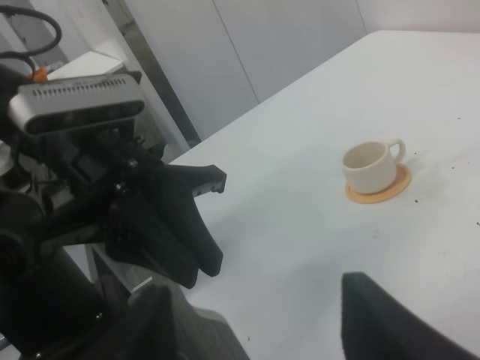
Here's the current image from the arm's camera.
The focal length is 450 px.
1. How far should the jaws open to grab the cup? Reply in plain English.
It's about 0.055 m across.
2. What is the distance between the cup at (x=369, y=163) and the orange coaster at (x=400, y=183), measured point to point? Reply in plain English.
That's roughly 0.039 m.
